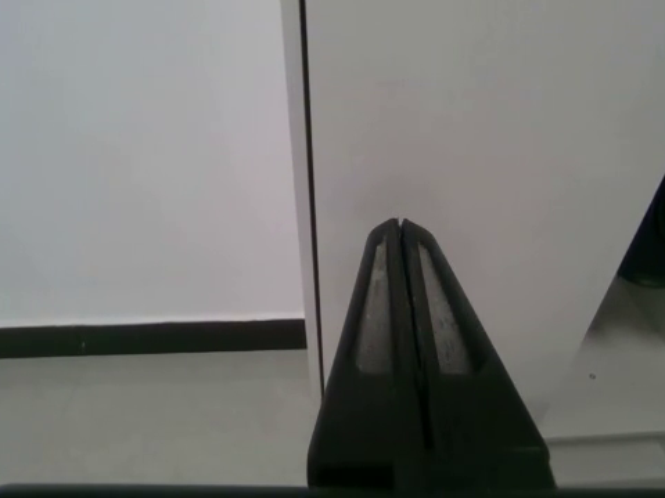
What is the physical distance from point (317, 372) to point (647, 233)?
33.5cm

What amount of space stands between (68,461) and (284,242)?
1.336 ft

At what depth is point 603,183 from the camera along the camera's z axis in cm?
26.9

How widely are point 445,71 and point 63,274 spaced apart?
618 mm

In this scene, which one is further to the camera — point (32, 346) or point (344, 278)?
point (32, 346)

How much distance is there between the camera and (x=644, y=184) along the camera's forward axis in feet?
0.89

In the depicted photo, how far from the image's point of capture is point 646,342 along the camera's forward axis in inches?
22.41

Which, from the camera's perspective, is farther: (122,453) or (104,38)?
(122,453)

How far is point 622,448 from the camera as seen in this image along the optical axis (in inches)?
22.31

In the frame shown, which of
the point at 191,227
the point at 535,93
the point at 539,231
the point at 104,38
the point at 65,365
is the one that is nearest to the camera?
the point at 535,93

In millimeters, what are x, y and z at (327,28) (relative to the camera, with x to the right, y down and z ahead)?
(-2, -101, 211)

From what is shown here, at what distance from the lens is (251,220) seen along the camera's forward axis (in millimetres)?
598

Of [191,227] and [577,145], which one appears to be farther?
[191,227]

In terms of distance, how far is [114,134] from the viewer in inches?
20.86

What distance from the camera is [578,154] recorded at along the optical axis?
0.26 meters

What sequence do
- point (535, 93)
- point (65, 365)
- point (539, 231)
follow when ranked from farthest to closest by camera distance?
point (65, 365) → point (539, 231) → point (535, 93)

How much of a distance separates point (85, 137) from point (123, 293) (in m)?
0.24

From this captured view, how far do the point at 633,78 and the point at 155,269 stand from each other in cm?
59.1

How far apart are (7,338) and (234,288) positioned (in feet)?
1.18

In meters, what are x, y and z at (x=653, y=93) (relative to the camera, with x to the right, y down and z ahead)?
(0.173, -0.084, 0.235)

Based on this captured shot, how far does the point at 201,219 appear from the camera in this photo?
59.7 cm

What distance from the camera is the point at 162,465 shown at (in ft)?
2.01

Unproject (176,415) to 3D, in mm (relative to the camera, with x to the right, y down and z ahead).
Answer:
(-221, 238, 662)
